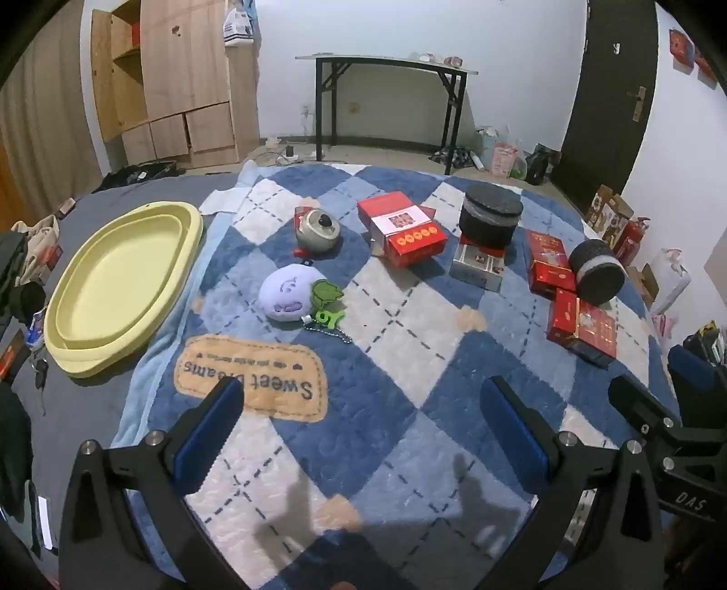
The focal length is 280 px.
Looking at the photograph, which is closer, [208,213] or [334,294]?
[334,294]

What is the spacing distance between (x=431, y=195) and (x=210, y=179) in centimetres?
40.3

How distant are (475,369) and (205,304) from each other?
0.271 meters

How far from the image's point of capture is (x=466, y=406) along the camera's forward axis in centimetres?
20.3

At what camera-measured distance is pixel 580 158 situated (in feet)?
4.686

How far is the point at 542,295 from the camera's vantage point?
0.887 ft

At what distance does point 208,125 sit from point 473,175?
1.865 m

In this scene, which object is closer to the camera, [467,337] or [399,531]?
[399,531]

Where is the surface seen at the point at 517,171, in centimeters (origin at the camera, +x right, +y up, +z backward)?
(120.9, 97.2, -173.2)

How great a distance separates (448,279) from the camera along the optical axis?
0.286 metres

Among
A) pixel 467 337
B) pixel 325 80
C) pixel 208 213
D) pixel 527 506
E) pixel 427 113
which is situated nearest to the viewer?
pixel 527 506

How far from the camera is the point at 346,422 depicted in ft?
0.649

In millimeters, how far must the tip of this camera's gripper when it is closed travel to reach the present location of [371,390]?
93

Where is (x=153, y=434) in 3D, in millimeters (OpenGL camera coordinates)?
(-62, -41, -59)

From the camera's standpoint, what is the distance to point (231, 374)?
0.218 meters

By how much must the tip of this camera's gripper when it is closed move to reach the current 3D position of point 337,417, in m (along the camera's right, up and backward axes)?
(-0.016, -0.057, -0.069)

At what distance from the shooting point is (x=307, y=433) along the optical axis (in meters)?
0.191

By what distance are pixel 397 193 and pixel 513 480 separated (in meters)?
0.309

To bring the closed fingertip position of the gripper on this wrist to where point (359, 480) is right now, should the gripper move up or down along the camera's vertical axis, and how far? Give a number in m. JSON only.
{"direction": "down", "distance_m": 0.094}

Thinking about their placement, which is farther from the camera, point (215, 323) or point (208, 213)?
point (208, 213)

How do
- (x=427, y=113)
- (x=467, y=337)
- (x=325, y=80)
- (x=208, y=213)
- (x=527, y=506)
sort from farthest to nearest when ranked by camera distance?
1. (x=427, y=113)
2. (x=325, y=80)
3. (x=208, y=213)
4. (x=467, y=337)
5. (x=527, y=506)

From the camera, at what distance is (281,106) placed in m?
1.705

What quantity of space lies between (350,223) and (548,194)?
209.3 centimetres

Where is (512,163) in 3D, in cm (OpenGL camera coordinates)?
(113.5, 100.3, -167.3)

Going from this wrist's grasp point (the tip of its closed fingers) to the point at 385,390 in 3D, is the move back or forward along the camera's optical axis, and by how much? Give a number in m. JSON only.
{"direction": "forward", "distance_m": 0.084}

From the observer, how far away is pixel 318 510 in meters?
0.151

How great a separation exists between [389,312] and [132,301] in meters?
0.306
